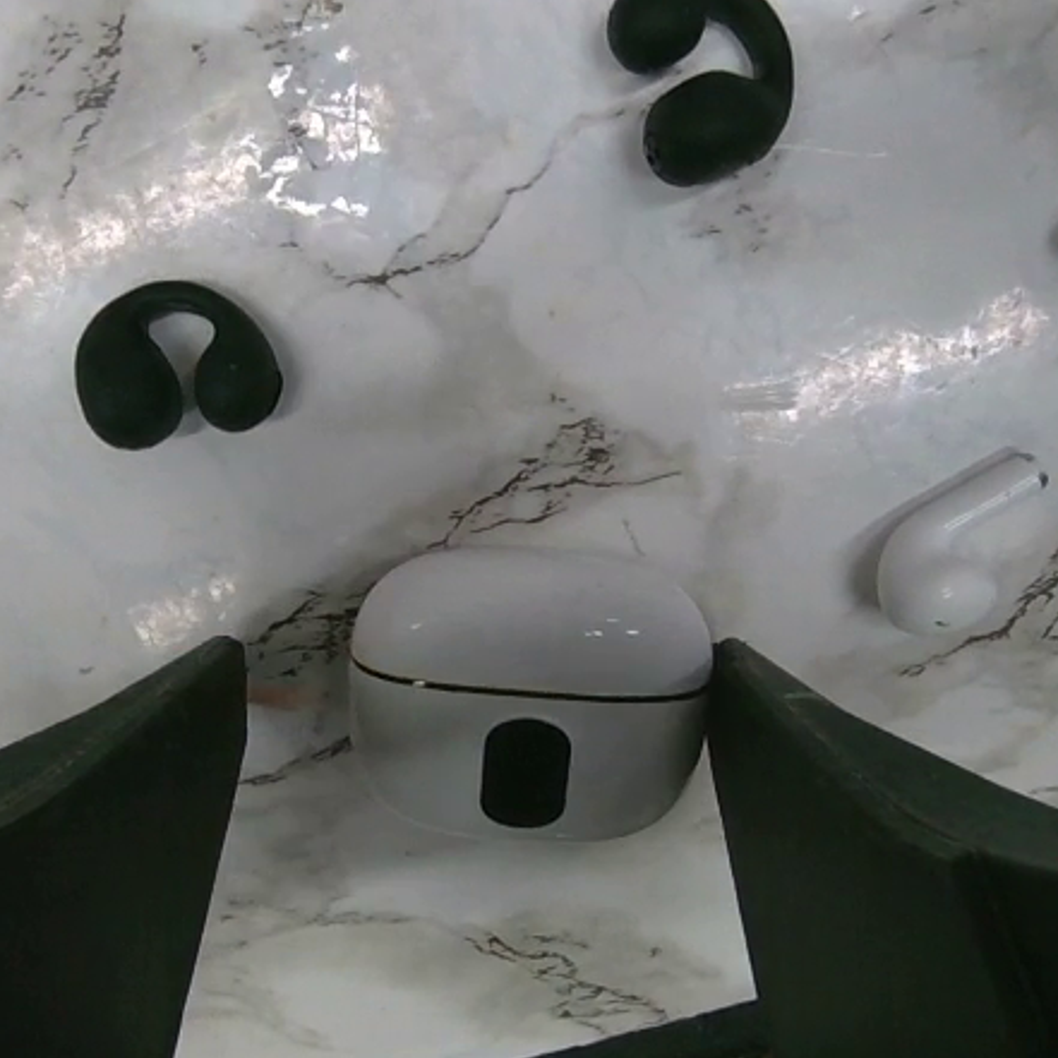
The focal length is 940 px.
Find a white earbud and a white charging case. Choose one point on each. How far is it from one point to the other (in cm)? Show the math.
White earbud: pixel (932, 591), depth: about 13.9 cm
White charging case: pixel (526, 684), depth: about 13.1 cm
Gap in the image plane: about 6.2 cm
Depth gap = 13.9 - 13.1 = 0.8 cm
Distance = sqrt(gap in the image plane^2 + depth gap^2) = sqrt(6.2^2 + 0.8^2) = 6.3 cm
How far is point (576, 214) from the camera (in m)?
0.131
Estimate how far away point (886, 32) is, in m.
0.124
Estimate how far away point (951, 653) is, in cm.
15.5
